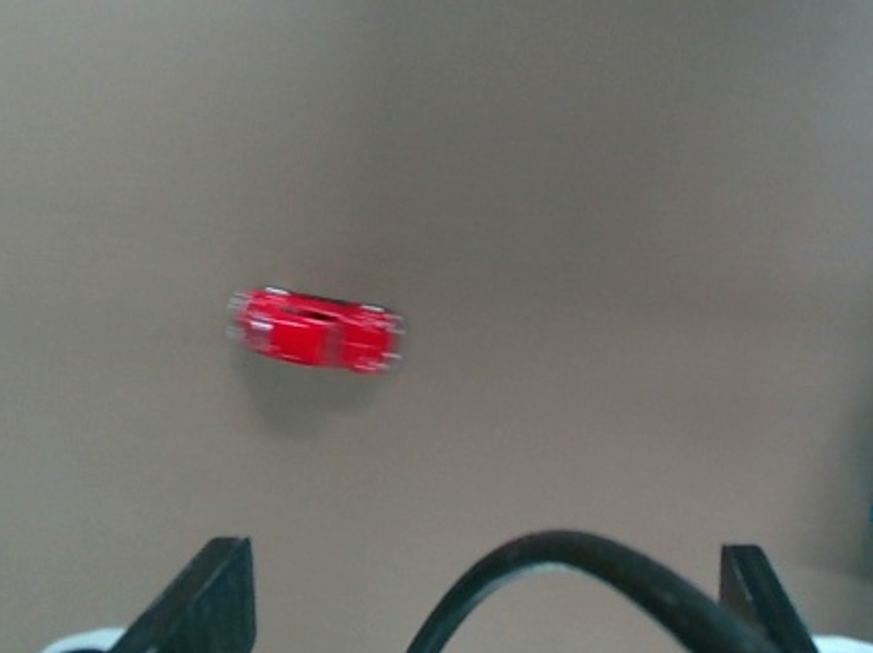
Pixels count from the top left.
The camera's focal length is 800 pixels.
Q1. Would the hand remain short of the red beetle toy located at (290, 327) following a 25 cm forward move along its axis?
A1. yep

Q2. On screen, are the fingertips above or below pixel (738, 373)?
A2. The fingertips appear below pixel (738, 373) in the camera image.

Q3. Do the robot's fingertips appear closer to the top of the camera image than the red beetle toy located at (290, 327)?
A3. Nope.

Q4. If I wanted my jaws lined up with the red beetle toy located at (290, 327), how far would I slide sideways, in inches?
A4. The lateral offset of the red beetle toy located at (290, 327) from the gripper fingertips is 5.9 in to the left.

